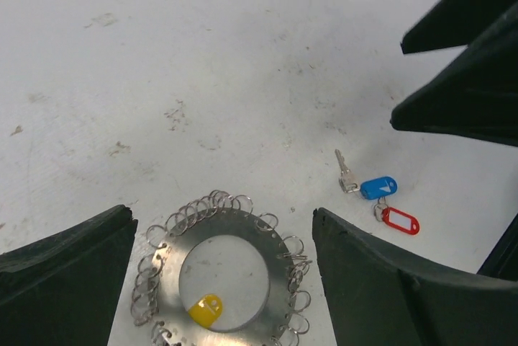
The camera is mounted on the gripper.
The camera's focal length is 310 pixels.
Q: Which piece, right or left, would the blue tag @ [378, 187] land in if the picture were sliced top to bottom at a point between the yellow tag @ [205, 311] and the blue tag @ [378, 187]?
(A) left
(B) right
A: B
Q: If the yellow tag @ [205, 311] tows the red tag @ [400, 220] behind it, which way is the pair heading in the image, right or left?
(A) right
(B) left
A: B
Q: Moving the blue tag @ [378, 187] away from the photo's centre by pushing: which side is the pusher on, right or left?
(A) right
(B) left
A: B
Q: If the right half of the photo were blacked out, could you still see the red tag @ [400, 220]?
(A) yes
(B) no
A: B
